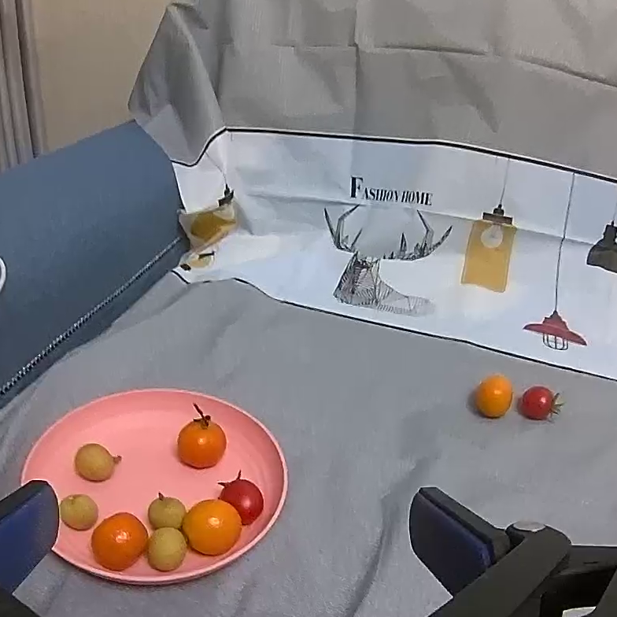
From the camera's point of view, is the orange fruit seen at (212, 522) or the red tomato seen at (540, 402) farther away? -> the red tomato
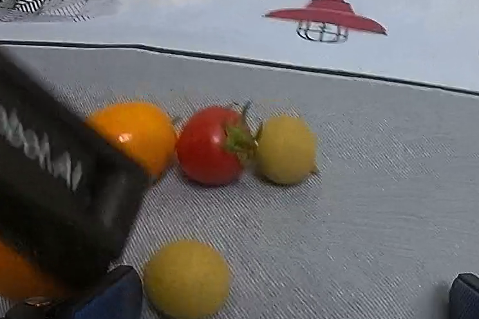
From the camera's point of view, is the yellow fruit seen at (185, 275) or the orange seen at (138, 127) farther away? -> the orange
